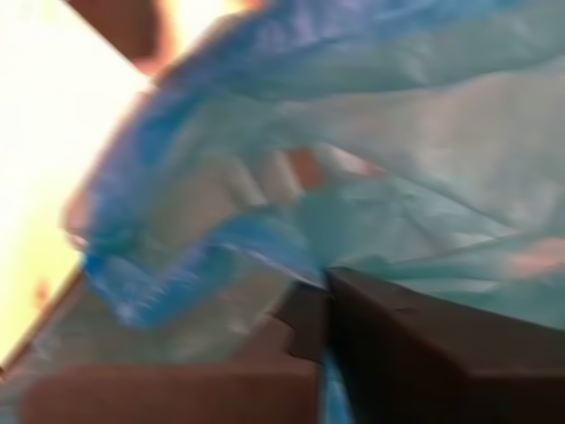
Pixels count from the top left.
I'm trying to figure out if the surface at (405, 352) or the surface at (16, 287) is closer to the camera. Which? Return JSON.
{"value": "surface at (405, 352)"}
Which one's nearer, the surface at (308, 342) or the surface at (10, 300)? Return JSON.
{"value": "surface at (308, 342)"}
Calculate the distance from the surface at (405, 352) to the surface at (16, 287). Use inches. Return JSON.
{"value_in": 14.3}
